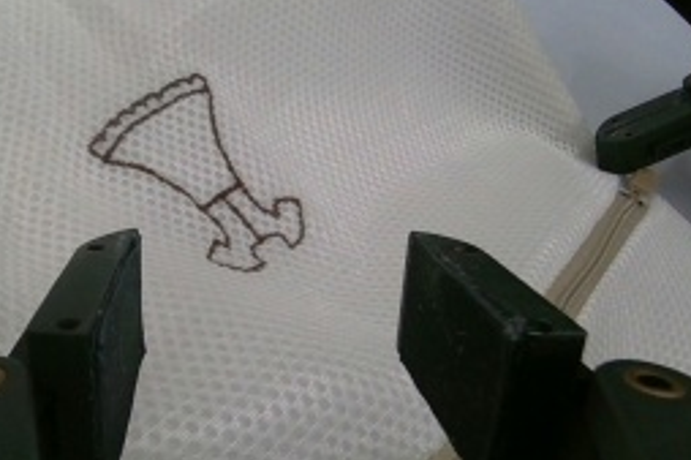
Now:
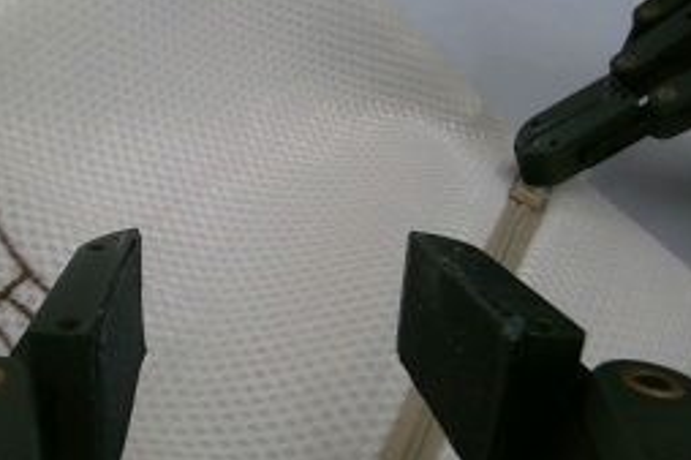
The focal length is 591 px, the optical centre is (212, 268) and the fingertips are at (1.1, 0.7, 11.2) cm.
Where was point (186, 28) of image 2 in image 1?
[365, 21]
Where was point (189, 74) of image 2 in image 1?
[362, 59]
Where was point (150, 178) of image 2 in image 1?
[325, 135]
